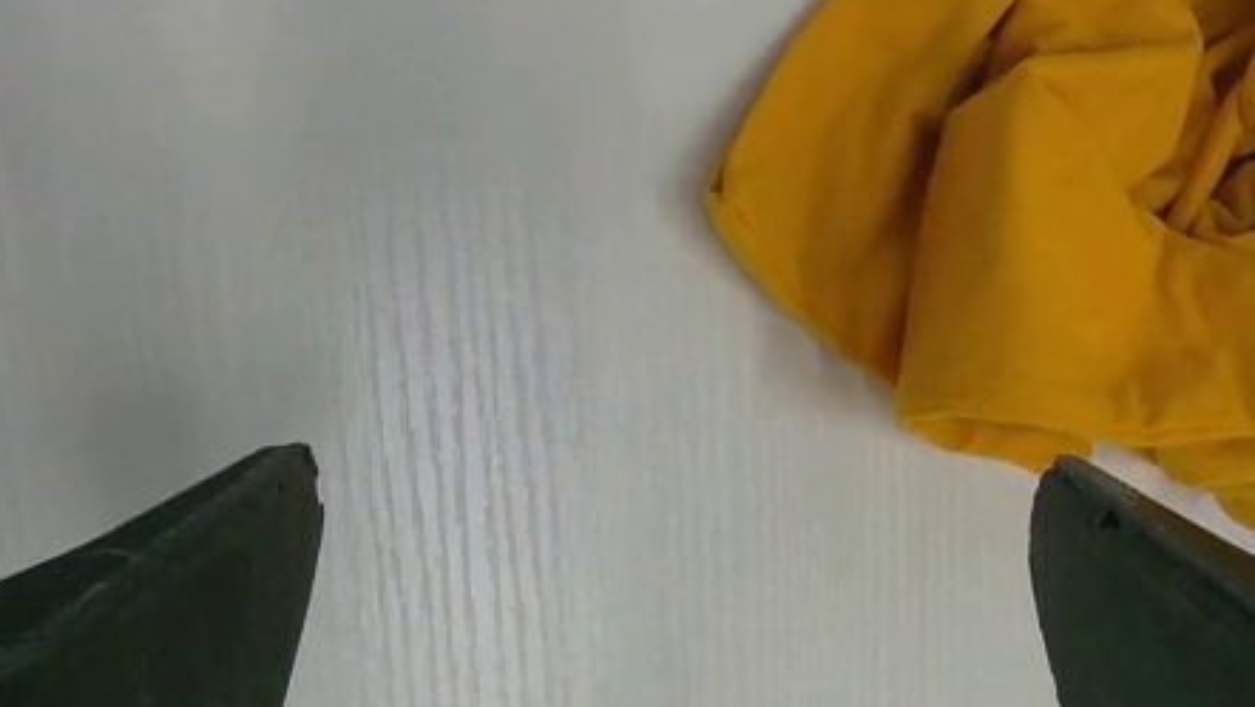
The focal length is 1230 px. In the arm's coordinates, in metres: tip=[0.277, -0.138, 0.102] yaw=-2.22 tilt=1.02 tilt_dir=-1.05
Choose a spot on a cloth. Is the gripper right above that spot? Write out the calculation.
Cloth: pixel (1213, 174)
Spot straight below the gripper: (399, 448)
Gap right in the picture ~ 0.205 m
Gap up in the picture ~ 0.065 m
Picture right, in the arm's axes = (cos(yaw), sin(yaw)) = (cos(-2.22), sin(-2.22)) = (-0.605, -0.797)
Picture up, in the arm's axes = (-sin(yaw), cos(yaw)) = (0.797, -0.605)
Move = gap right * picture right + gap up * picture up = 0.205 * (-0.605, -0.797) + 0.065 * (0.797, -0.605) = (-0.072, -0.203) m
Target = tip + move = (0.277, -0.138) + (-0.072, -0.203) = (0.205, -0.341) m
Distance to move = sqrt((-0.072)**2 + (-0.203)**2) = 0.215 m
Lined up (within 0.02 m)? 0.215 >= 0.02, so no
